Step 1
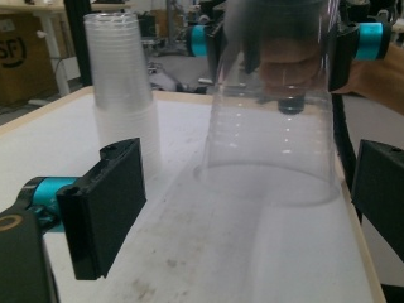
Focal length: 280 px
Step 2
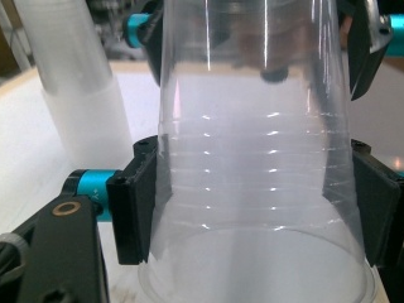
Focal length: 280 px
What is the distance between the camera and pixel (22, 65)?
197 cm.
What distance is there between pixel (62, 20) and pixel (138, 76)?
32 cm.
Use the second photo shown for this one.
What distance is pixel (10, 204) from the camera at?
28 cm.
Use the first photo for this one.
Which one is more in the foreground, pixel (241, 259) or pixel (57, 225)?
Pixel (57, 225).
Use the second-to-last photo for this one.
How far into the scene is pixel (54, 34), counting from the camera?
202 cm.
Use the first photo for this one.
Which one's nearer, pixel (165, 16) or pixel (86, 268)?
Pixel (86, 268).
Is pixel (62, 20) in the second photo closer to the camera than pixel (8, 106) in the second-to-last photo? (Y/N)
Y.
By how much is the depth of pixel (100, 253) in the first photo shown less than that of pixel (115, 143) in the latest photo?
23 cm.
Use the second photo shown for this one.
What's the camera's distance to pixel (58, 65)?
24 cm.
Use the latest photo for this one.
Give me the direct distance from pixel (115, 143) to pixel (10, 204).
11 cm.
